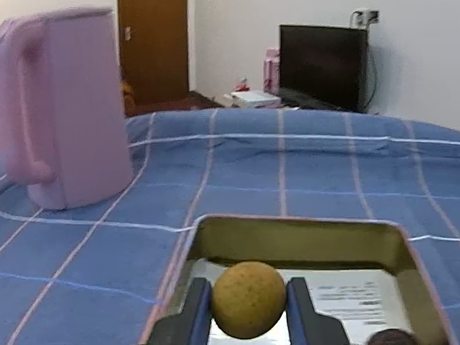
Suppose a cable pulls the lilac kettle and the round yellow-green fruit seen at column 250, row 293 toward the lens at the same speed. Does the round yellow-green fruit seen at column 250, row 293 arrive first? Yes.
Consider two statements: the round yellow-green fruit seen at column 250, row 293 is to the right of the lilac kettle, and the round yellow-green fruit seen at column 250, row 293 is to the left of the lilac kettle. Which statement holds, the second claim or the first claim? The first claim.
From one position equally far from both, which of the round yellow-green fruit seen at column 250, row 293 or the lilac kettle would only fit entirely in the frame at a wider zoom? The lilac kettle.
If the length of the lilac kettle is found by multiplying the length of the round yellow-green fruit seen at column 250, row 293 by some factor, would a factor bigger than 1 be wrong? No.
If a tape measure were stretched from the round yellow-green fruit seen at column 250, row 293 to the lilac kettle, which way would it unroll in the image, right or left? Left.
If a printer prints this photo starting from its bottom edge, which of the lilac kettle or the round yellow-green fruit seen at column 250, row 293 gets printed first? The round yellow-green fruit.
